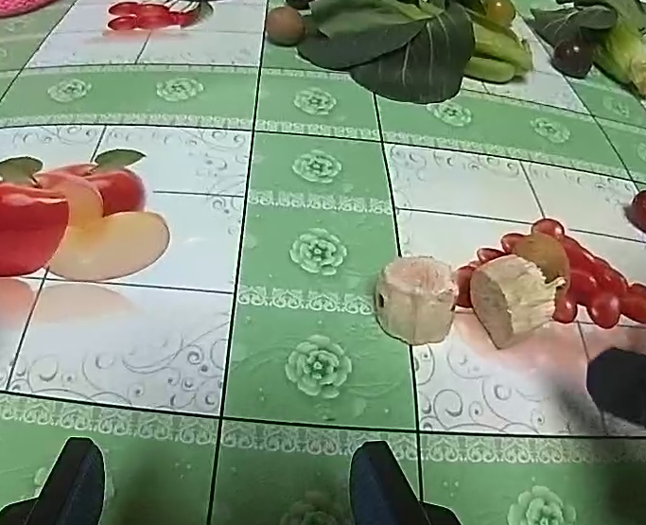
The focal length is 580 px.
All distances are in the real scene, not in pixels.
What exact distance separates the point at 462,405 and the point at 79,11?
34.5 cm

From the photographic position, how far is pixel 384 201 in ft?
0.770

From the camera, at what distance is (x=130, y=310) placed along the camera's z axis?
0.605 feet

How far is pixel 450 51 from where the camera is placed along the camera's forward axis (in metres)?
0.296

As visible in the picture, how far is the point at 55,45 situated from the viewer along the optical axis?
310 millimetres

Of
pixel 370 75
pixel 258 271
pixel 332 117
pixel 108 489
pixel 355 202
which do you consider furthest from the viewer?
pixel 370 75

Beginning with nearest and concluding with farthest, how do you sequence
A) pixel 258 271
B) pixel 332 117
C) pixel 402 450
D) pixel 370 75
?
pixel 402 450 → pixel 258 271 → pixel 332 117 → pixel 370 75

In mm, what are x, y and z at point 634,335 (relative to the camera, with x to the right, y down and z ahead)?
(123, 25, 204)

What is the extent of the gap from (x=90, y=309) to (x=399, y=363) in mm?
103

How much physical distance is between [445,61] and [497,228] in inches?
4.51

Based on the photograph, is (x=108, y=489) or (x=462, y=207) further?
(x=462, y=207)

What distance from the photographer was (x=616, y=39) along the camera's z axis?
34.7cm

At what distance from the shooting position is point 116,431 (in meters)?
0.155

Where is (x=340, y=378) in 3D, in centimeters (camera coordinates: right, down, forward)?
(0.6, 3.5, 17.7)

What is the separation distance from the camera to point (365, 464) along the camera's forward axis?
0.112m

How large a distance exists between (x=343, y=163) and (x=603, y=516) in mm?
172

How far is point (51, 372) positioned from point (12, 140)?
13.6 centimetres

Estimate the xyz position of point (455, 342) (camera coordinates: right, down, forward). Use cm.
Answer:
(4.5, 2.6, 19.1)

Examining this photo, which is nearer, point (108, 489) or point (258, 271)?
point (108, 489)

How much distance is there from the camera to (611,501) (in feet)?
0.516

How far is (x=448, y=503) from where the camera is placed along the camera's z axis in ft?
0.501

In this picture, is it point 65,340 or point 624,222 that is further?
point 624,222

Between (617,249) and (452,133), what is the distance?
9.6 centimetres
